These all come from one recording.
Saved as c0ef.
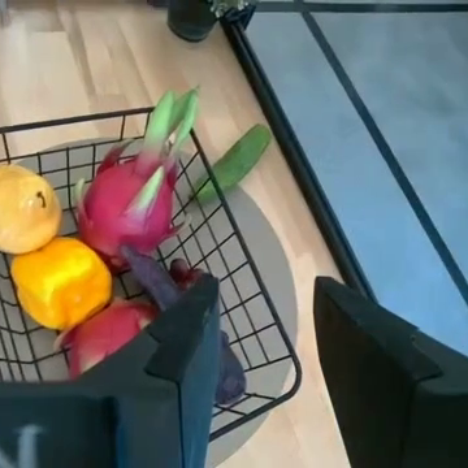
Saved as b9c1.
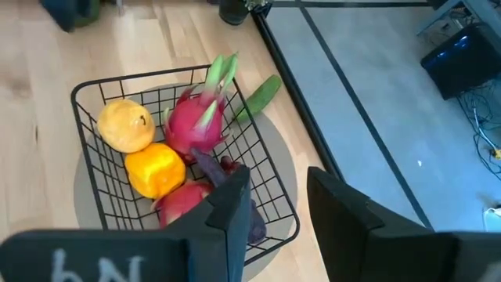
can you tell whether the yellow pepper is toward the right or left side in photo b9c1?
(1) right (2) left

2

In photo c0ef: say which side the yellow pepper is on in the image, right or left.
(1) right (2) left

2

